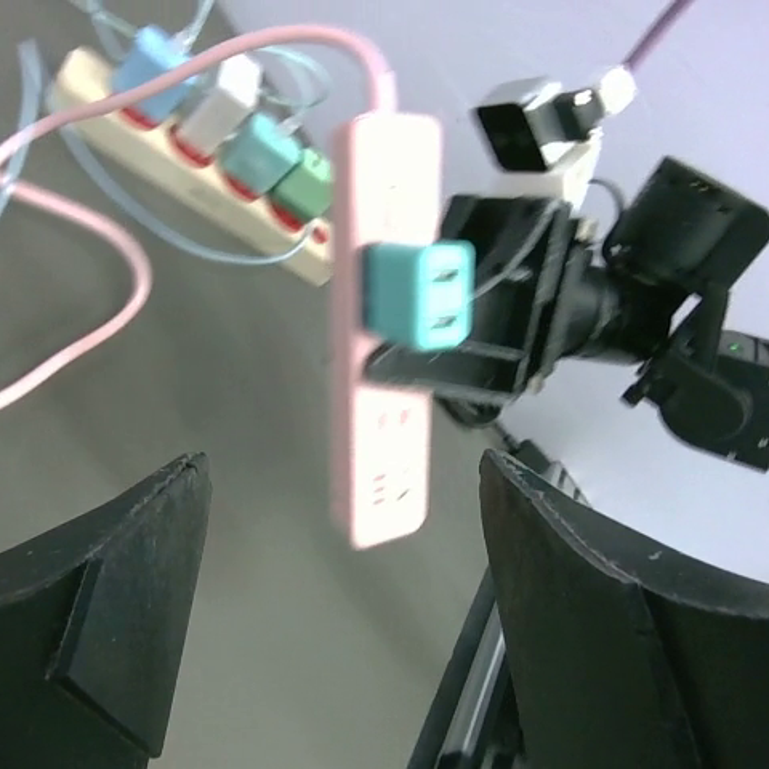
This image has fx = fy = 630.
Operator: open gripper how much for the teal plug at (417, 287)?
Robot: 47 mm.
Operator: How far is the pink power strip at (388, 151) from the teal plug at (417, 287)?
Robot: 67 mm.
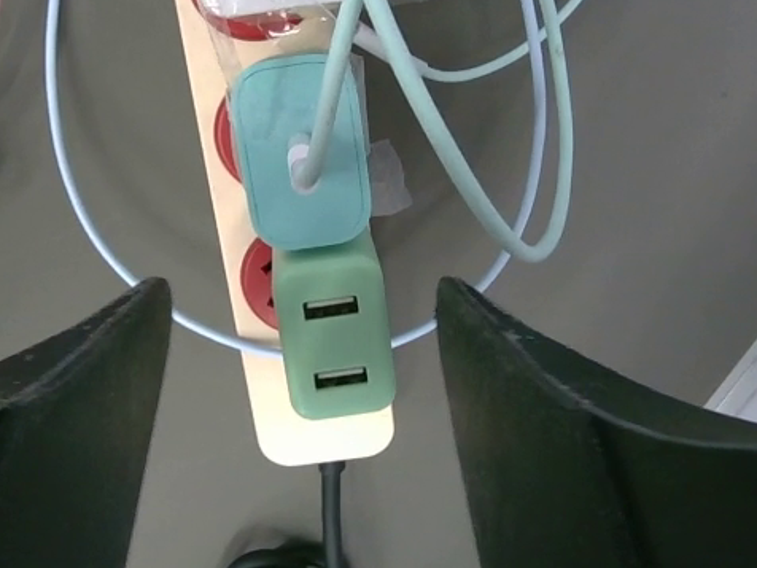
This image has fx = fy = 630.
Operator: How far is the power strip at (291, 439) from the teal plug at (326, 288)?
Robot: 87 mm.
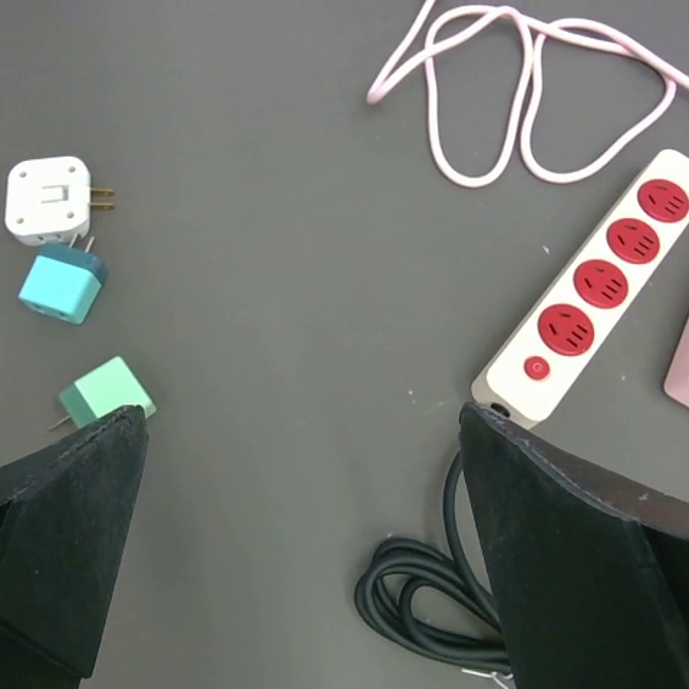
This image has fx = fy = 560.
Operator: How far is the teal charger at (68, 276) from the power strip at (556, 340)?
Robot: 322 mm.
